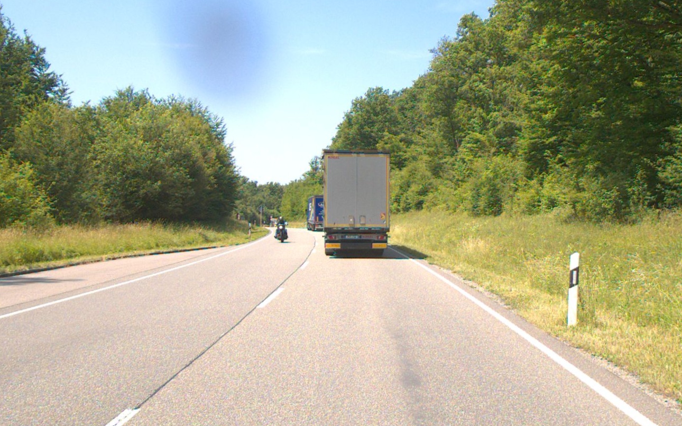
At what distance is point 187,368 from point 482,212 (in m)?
50.9

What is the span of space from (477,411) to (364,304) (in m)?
8.58

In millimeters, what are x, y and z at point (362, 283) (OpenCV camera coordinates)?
(507, 1578, 20100)

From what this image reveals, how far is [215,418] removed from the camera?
6603 millimetres

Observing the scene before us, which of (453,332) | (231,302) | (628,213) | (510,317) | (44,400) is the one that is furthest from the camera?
(628,213)

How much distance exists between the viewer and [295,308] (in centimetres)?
1470

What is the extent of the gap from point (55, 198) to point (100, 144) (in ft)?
22.5

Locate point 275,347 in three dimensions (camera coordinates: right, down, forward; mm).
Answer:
(-785, 1531, 10211)

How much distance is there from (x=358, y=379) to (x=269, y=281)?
41.8ft

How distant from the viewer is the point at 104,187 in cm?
5318

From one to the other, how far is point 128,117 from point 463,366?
5531 cm

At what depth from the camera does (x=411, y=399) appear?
7.28 m

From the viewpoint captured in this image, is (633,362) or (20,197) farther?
(20,197)

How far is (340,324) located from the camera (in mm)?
12427

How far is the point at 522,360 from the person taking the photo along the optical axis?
9.35 metres

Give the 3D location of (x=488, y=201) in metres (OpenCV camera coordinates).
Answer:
(10.03, -0.76, 57.65)

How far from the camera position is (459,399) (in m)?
7.20

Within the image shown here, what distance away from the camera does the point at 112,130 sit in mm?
57447

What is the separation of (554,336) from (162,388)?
5623mm

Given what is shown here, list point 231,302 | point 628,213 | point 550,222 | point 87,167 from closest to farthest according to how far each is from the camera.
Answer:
point 231,302 → point 628,213 → point 550,222 → point 87,167

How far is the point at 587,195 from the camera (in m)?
32.4

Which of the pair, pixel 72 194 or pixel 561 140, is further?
pixel 561 140

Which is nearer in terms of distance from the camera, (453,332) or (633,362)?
(633,362)
